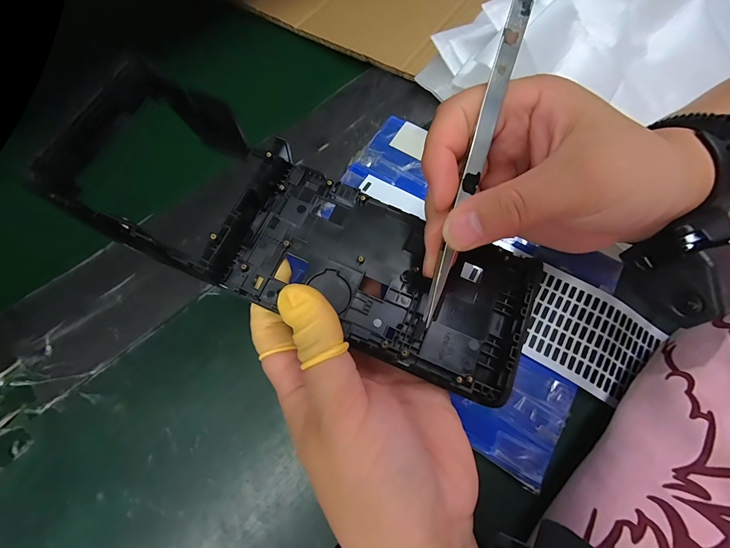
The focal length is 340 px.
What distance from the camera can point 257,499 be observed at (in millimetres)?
193

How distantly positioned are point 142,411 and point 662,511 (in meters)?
0.26

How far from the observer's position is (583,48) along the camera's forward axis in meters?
0.23

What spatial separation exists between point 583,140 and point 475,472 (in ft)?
0.44

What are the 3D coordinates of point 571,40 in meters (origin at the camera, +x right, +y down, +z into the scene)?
(0.136, -0.153, 0.223)

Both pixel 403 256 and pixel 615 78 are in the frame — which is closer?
pixel 403 256

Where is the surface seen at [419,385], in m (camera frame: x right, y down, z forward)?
(0.025, 0.051, 0.156)

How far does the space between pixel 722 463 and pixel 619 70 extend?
244 millimetres

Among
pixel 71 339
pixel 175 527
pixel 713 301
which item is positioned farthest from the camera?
pixel 71 339

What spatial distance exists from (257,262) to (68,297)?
164mm

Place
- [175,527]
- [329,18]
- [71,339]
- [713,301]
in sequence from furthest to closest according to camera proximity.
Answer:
[329,18]
[71,339]
[175,527]
[713,301]

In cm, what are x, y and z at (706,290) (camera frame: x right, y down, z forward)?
(14.8, 0.7, 14.7)

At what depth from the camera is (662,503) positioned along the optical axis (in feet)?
0.45

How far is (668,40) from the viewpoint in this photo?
0.26m

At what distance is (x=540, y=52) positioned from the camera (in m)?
0.21

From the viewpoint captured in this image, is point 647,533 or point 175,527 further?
point 175,527

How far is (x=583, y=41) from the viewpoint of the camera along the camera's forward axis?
0.738ft

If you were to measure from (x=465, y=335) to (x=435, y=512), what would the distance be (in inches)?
2.88

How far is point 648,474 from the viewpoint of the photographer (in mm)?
148

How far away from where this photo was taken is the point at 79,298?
230 millimetres

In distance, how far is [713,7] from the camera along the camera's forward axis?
10.29 inches

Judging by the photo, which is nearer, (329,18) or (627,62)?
(627,62)

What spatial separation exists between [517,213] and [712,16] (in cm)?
30.9
